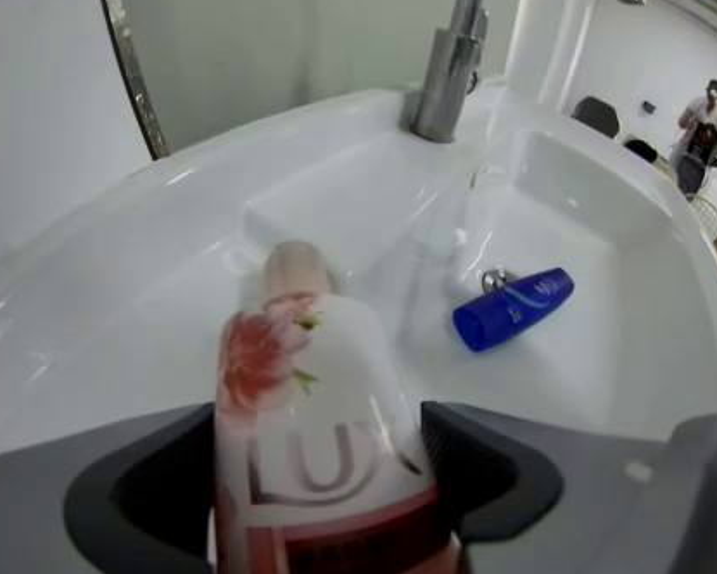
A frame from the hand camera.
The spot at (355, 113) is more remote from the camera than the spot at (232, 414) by 12.8 centimetres.
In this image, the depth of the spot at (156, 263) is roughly 11.5 centimetres.
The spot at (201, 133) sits 22.9 centimetres from the camera.
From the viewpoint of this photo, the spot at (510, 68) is 89.6 centimetres away.
